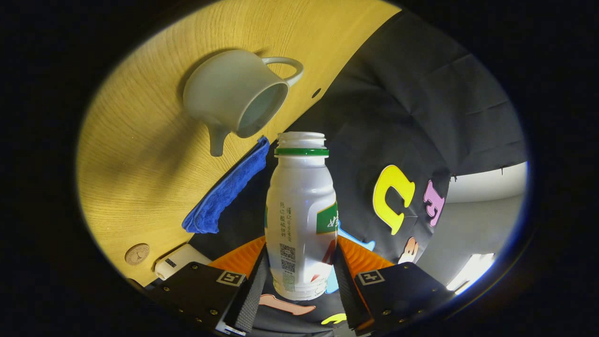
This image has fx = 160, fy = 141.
Say the depth of the surface at column 340, row 109. Reply in plain English.

Its depth is about 64 centimeters.

Camera distance of the surface at column 385, row 229? Reply in plain English.

Depth: 56 centimeters.

Okay, how far behind the surface at column 194, row 260 does the surface at column 403, row 257 sit? Reply in plain English.

Just about 30 centimeters.

Tell me how far into the scene the surface at column 413, row 192 sits, measured from the camera. Reply in plain English.

The camera is 65 centimeters from the surface at column 413, row 192.

Say whether the surface at column 287, row 173 is located less than 5.6 centimeters from the camera that shot this.

No

Range to the surface at column 276, row 251? Reply in plain English.

It's 9 centimeters away.

